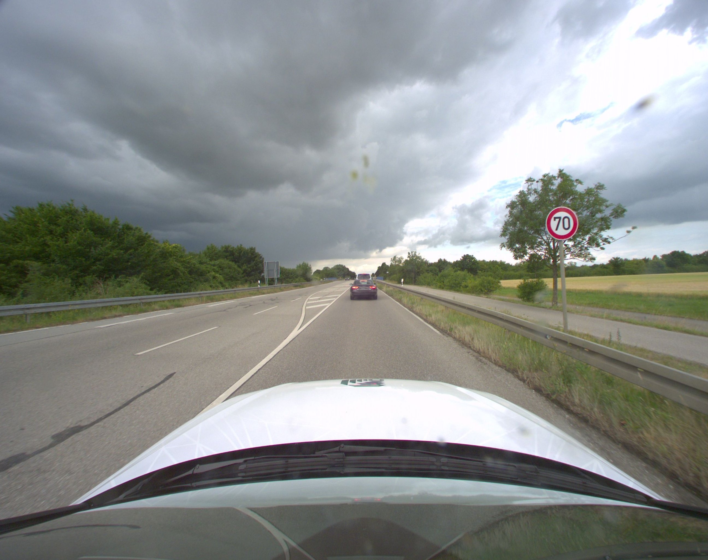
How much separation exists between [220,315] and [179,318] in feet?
4.67

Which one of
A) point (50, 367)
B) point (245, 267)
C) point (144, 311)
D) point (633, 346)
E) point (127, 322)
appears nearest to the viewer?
point (50, 367)

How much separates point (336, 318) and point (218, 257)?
41.7m

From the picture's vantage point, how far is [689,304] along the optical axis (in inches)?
611

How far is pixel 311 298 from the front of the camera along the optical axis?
19569mm

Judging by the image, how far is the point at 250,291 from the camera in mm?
23755

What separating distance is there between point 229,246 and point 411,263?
33.4 metres

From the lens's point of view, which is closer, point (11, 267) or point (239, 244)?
point (11, 267)

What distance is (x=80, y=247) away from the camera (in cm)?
1675

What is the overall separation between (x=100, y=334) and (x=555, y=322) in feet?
45.6

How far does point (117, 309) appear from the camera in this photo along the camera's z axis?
12.8 meters

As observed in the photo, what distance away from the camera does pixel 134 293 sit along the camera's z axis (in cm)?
1426

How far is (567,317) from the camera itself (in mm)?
9650

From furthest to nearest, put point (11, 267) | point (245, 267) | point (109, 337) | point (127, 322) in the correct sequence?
point (245, 267) → point (11, 267) → point (127, 322) → point (109, 337)

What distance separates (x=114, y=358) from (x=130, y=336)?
2373 millimetres

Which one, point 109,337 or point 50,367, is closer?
point 50,367

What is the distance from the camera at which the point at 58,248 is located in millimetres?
15747

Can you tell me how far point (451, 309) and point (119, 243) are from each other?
2314cm

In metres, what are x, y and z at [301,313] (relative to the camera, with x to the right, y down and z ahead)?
(-2.45, 1.48, 11.31)

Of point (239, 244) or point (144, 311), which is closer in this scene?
point (144, 311)

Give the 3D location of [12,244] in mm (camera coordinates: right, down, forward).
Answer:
(-21121, -2067, 16134)

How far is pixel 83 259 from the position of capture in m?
16.4

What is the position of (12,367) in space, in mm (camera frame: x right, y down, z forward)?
(-6119, 1548, 4685)
